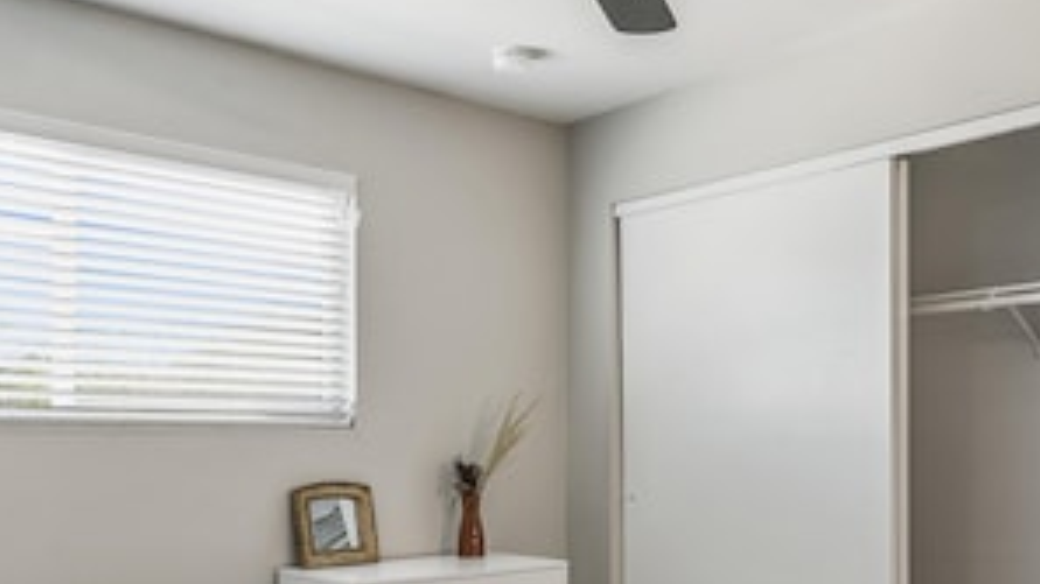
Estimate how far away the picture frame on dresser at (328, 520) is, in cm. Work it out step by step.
Endpoints: (290, 524), (376, 524)
True size ≈ 29.3 cm
Size in the image = 376 - 290 = 86 px
Focal length ≈ 1120 px
Distance = focal length * true size / size in the image = 1120 * 29.3 / 86 = 381.6 cm
